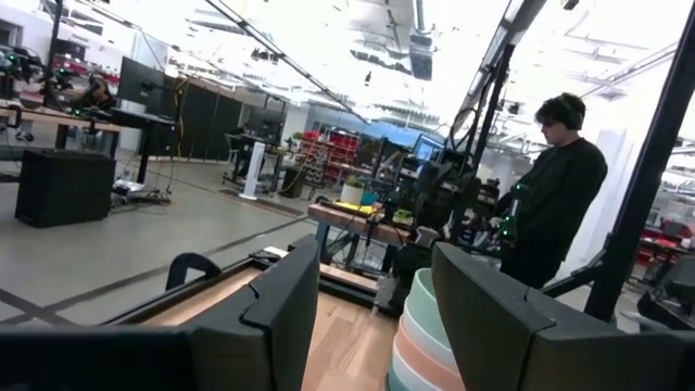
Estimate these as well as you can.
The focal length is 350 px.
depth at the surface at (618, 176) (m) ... 3.67
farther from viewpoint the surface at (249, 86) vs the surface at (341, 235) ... surface at (249, 86)
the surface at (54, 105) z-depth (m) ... 3.10
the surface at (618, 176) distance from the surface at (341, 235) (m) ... 3.28
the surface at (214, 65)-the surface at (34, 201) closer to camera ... surface at (34, 201)
